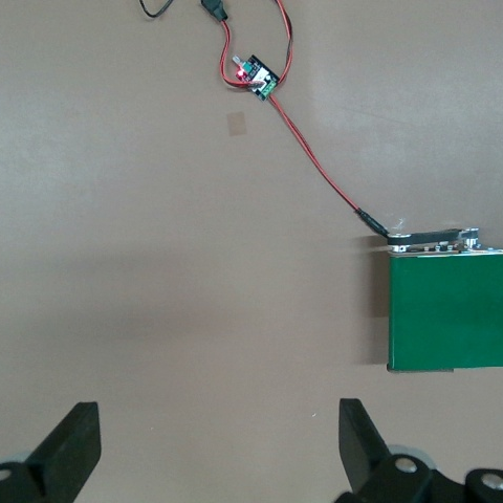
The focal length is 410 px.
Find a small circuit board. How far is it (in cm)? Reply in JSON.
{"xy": [252, 70], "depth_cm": 52.3}
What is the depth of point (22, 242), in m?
0.58
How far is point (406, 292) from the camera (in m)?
0.51
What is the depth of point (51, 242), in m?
0.58
